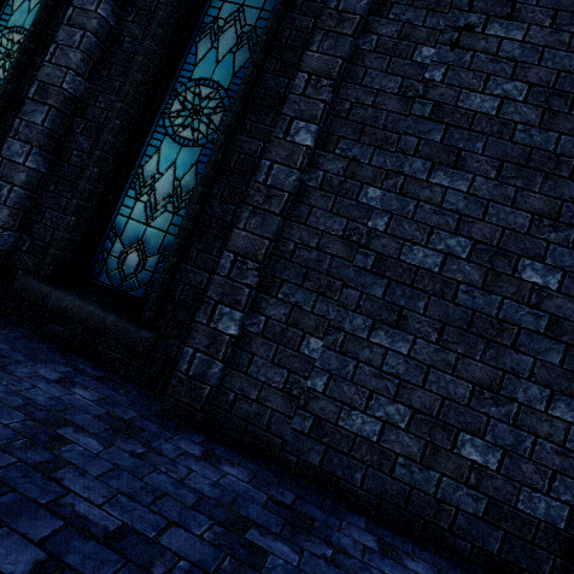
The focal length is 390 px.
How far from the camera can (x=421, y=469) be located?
3.21 m

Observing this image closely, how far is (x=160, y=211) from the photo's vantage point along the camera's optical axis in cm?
462

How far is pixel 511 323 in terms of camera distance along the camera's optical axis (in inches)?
122

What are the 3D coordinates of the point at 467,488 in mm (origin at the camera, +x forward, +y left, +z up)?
(3101, -1474, -1625)

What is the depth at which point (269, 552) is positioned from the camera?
95.7 inches

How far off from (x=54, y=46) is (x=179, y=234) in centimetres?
278

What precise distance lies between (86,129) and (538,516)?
5.92 m

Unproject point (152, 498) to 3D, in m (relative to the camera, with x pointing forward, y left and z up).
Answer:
(2.57, 0.80, -1.28)

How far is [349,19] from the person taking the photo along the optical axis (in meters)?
3.66

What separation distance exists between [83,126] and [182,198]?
1.49 metres

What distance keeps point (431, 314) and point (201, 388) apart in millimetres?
2189

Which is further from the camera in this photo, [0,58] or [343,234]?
[0,58]

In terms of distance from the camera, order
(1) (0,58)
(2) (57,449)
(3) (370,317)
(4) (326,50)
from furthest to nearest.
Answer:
(1) (0,58) > (4) (326,50) > (3) (370,317) > (2) (57,449)

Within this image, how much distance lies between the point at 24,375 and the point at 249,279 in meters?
2.02

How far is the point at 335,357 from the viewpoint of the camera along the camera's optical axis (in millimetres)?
3481

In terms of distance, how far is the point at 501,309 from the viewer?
10.3ft

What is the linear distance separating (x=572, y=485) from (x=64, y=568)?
336 centimetres

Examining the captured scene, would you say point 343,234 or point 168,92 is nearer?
point 343,234

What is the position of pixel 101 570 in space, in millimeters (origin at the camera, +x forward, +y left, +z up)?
(1962, 828, -1288)

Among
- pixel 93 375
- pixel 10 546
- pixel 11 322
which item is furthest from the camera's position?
pixel 11 322

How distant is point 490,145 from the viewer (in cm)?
325

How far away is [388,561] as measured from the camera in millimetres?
2730
